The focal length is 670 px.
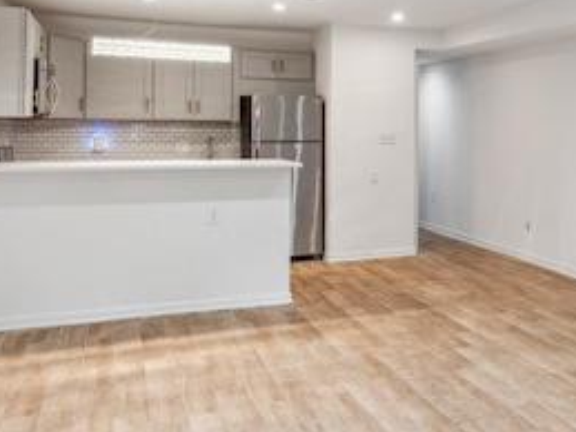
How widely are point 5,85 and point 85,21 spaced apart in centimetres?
228

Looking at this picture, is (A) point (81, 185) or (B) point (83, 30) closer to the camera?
(A) point (81, 185)

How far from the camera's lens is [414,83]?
23.9 feet

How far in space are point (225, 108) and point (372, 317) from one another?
11.6 ft

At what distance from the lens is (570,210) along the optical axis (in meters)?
6.01

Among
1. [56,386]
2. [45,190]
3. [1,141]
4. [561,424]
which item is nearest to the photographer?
[561,424]

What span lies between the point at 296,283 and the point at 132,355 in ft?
6.77

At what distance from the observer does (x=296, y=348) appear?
4.49 metres

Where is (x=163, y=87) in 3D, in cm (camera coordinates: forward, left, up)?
(758, 128, 141)

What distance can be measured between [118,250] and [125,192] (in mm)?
421

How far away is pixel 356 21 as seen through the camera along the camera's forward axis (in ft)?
22.3

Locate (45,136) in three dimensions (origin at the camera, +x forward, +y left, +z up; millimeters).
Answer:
(7638, 2402, 871)

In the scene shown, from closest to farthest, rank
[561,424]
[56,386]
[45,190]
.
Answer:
1. [561,424]
2. [56,386]
3. [45,190]

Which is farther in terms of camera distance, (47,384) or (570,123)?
(570,123)

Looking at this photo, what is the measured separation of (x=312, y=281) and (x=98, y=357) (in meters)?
2.28

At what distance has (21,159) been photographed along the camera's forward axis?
24.5 ft

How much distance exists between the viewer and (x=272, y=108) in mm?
7208

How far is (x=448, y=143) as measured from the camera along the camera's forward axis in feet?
27.6

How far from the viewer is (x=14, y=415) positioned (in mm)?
3771

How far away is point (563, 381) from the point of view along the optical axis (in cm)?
359

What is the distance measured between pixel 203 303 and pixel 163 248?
1.71ft

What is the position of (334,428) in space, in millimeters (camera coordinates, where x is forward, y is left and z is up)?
(3294, -247, -973)

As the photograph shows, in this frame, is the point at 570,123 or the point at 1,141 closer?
the point at 570,123
